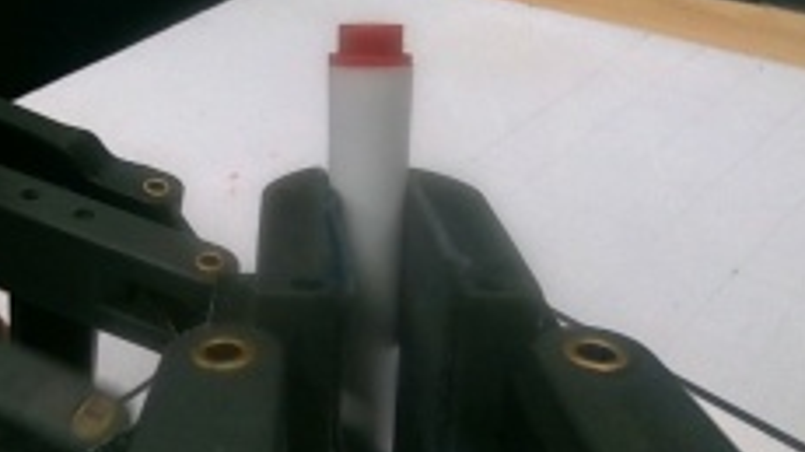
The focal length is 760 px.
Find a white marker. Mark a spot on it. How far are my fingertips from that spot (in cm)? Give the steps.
Where the fingertips would meet: at (363, 257), depth ≈ 11.2 cm
White marker: at (369, 61), depth ≈ 9.0 cm
Forward = object depth - fingertip depth = 9.0 - 11.2 = -2.2 cm
Right of the fingertips ≈ -0.1 cm
Down from the fingertips ≈ -2.5 cm
Total distance = √(forward² + right² + down²) = √((-2.2)² + (-0.1)² + (-2.5)²) = 3.3 cm
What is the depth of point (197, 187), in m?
0.370
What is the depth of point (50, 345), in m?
0.156
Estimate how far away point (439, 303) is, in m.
0.081
